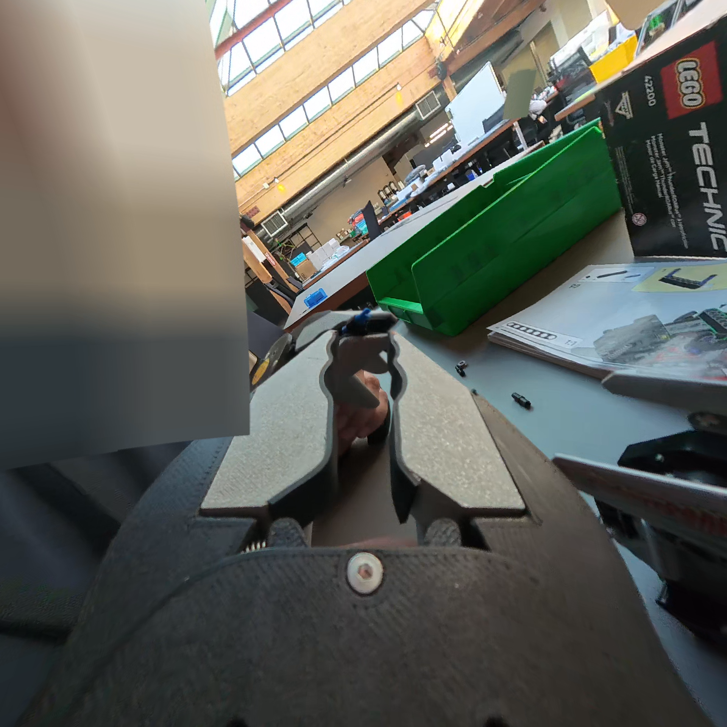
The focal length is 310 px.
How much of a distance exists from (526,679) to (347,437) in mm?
220

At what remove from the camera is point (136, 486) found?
0.739 ft

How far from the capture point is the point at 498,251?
13.43 inches

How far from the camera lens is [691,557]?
7.7 cm

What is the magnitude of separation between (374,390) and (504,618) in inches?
8.38

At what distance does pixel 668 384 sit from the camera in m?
0.10

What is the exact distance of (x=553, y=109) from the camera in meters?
3.86

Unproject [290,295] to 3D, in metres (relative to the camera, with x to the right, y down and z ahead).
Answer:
(-0.884, -0.833, 3.717)

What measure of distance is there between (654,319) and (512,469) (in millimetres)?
207

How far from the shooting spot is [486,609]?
0.05 meters

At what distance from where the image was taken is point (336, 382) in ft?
0.58

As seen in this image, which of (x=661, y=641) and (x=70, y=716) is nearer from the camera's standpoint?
(x=70, y=716)

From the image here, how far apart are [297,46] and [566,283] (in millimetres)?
6249

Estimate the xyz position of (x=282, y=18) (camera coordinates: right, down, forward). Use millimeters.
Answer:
(-1277, -5423, 4797)

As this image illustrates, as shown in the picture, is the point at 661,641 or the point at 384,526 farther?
the point at 384,526

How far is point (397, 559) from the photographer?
2.03 inches
